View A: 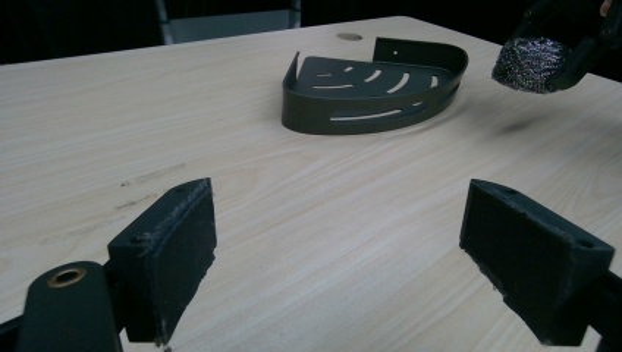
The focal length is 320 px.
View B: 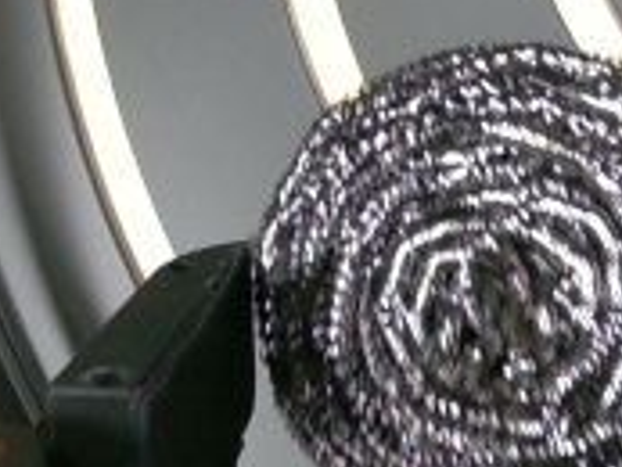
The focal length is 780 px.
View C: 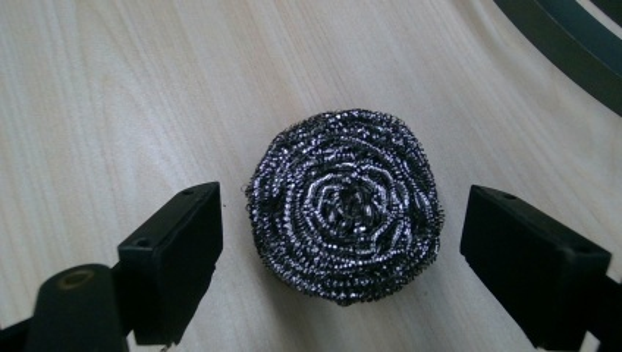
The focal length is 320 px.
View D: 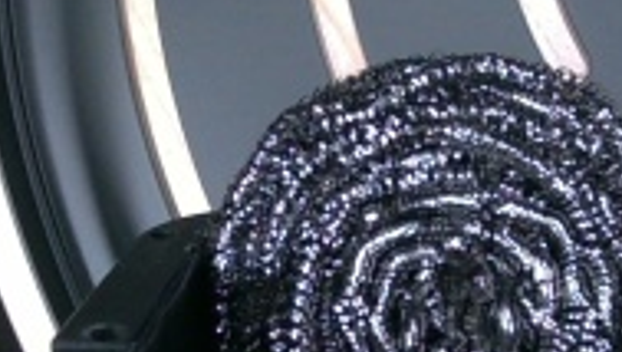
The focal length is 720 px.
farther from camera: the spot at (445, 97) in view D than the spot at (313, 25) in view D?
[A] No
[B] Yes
A
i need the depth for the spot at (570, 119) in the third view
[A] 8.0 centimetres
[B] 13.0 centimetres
B
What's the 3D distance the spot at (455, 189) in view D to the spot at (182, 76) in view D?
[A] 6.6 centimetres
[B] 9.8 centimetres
B
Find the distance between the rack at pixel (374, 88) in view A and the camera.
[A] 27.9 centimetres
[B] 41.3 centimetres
B
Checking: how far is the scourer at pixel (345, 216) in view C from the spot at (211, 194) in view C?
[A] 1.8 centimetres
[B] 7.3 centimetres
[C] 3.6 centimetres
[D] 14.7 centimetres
C
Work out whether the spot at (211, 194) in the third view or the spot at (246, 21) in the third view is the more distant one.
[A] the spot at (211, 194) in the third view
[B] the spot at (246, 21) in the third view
B
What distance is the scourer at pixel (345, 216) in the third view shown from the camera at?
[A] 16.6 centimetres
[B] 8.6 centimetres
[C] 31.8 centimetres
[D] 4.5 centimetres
B
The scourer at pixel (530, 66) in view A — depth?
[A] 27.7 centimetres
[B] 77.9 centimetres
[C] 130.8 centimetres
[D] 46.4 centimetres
A
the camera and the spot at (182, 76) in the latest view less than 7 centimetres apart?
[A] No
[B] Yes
A
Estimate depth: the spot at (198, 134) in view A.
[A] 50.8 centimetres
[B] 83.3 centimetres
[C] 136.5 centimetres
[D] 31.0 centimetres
D
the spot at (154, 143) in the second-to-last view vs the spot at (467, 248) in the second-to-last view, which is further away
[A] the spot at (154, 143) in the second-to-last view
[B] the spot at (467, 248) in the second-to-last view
A
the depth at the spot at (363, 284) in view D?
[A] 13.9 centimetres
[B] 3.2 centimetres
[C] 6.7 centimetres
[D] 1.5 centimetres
C
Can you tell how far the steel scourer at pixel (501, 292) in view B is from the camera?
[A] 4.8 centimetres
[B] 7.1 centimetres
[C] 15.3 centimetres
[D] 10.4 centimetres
B
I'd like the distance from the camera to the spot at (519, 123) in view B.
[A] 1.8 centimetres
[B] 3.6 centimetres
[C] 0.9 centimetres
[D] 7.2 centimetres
D
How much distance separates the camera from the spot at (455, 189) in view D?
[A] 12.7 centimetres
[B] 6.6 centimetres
B
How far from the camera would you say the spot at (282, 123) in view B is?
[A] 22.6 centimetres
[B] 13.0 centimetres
B
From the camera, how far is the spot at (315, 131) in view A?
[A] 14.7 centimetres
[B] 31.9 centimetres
B
